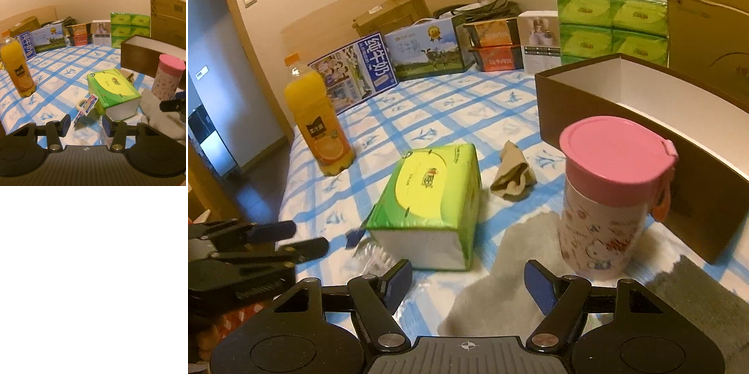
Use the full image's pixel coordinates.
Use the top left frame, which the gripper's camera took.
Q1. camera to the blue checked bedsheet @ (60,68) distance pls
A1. 20.2 inches

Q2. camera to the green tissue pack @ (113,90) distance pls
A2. 9.7 inches

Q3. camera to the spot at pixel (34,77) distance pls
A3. 19.3 inches

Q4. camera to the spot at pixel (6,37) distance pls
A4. 9.6 inches

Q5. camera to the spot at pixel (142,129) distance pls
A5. 3.2 inches

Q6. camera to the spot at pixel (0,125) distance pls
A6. 36.0 inches

